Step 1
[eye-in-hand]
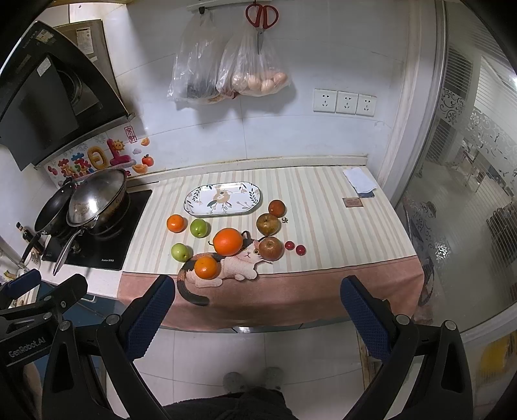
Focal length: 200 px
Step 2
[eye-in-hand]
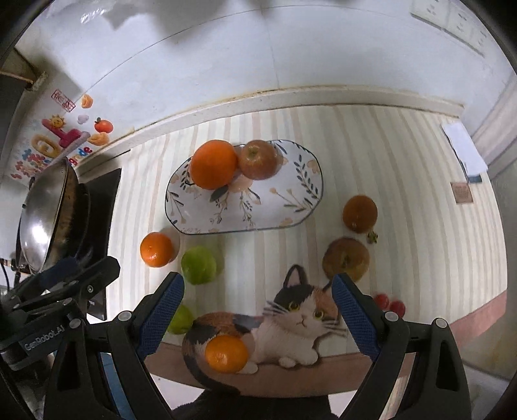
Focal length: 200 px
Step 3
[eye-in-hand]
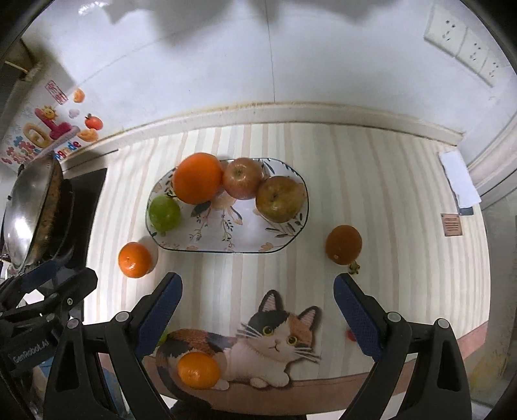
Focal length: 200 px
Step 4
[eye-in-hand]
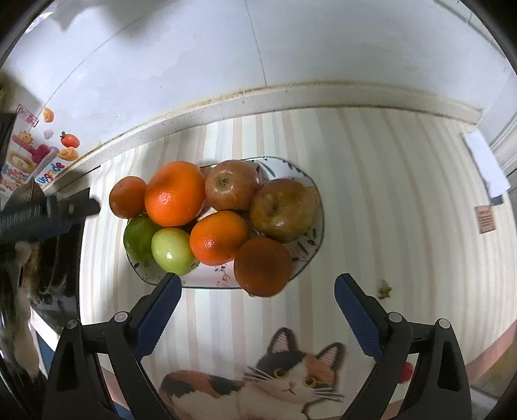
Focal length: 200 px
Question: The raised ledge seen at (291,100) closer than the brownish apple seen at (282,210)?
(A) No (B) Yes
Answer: A

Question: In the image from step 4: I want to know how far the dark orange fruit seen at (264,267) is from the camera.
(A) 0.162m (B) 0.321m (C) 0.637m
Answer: A

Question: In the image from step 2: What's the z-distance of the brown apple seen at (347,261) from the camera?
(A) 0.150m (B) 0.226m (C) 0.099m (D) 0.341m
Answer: B

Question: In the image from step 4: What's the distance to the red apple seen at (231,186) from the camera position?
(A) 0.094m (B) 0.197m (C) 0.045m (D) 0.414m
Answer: B

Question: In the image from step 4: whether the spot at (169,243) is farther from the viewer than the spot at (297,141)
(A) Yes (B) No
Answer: B

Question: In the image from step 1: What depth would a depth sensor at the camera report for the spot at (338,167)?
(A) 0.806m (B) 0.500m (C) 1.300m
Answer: A

